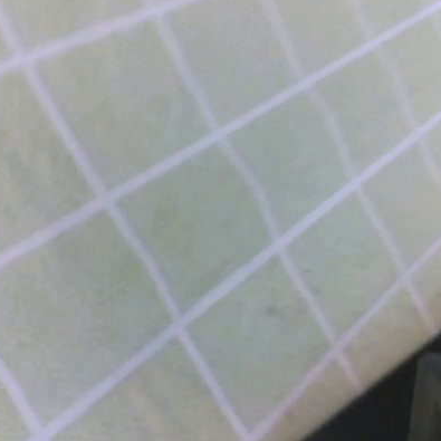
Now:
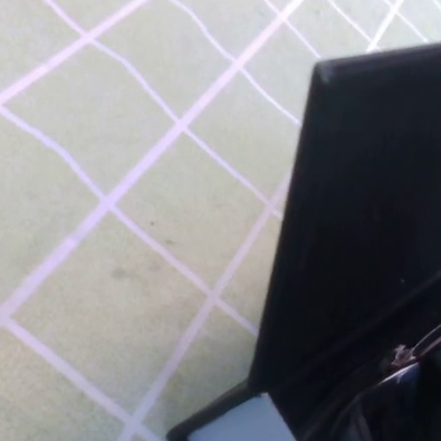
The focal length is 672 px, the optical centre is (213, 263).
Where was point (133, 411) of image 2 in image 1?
[250, 431]
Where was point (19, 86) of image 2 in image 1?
[241, 121]
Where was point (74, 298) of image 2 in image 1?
[233, 324]
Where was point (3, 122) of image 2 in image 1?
[221, 153]
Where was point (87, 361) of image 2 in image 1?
[229, 380]
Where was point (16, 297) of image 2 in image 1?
[193, 313]
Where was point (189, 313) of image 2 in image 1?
[313, 358]
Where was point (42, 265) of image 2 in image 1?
[218, 289]
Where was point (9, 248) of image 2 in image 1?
[198, 269]
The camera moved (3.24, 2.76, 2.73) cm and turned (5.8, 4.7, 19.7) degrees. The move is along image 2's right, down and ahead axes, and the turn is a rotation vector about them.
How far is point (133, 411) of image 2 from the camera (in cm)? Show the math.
Same point in image 1: (250, 431)
Lens distortion: small
Corrected for the turn = (250, 431) rotated by (-5.8, -4.7, -19.7) degrees = (264, 489)
Disparity in x = 264 − 133 = 131 px
Pixels from centre = 264 − 213 = 51 px
Depth = (focal length × move right − pixels from centre × move ahead) ÷ disparity = (672 × 3.24 − 51 × 2.73) ÷ 131 = (2177.28 − 139.23) ÷ 131 = 2038.05 ÷ 131 = 15.6 cm
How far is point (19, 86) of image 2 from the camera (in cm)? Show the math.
Same point in image 1: (241, 121)
Lens distortion: small
Corrected for the turn = (241, 121) rotated by (-5.8, -4.7, -19.7) degrees = (149, 197)
Disparity in x = 149 − 19 = 130 px
Pixels from centre = 149 − 213 = -64 px
Depth = (focal length × move right − pixels from centre × move ahead) ÷ disparity = (672 × 3.24 − (-64) × 2.73) ÷ 130 = (2177.28 − (-174.72)) ÷ 130 = 2352 ÷ 130 = 18.1 cm
